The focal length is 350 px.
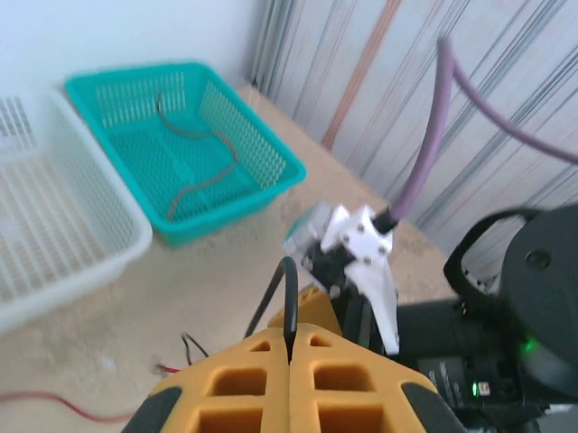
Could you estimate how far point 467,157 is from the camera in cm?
65.7

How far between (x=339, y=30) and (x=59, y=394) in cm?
77.0

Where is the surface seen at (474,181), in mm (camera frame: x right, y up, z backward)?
(360, 62, -665)

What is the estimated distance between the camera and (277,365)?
2.77 inches

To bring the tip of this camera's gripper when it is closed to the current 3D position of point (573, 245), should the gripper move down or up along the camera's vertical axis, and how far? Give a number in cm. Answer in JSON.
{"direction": "up", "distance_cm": 2.4}

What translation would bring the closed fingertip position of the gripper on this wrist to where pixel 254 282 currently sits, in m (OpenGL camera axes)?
(-0.049, -0.071, -0.448)

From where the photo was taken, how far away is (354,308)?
20.6 cm

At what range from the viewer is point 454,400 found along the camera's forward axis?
17.0cm

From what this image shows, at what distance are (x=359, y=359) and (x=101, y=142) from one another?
1.703 ft

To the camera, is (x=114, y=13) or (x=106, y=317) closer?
(x=106, y=317)

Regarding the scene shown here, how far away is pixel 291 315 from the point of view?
8.8cm

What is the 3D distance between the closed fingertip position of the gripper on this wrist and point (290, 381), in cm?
2.9

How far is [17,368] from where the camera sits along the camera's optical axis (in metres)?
0.391

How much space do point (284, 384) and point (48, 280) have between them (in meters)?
0.498

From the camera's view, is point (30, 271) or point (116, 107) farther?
point (116, 107)

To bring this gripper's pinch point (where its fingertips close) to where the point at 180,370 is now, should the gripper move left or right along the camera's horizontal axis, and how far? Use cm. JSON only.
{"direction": "left", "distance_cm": 13.2}

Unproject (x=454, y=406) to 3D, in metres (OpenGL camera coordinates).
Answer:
(0.083, -0.094, -0.171)

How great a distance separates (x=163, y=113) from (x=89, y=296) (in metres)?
0.392

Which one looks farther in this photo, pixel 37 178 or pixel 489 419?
pixel 37 178

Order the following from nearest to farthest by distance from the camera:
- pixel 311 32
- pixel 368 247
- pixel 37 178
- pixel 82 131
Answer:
pixel 368 247 < pixel 82 131 < pixel 37 178 < pixel 311 32

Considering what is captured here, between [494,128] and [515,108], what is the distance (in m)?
0.044

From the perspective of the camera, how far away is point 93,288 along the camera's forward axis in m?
0.468

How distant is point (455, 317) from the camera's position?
0.184m

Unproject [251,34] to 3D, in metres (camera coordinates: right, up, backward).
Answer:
(-0.086, 0.457, -0.890)

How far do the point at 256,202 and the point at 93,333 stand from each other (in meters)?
0.269

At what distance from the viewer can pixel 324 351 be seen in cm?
7.6

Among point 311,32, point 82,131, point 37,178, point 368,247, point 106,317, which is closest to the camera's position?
point 368,247
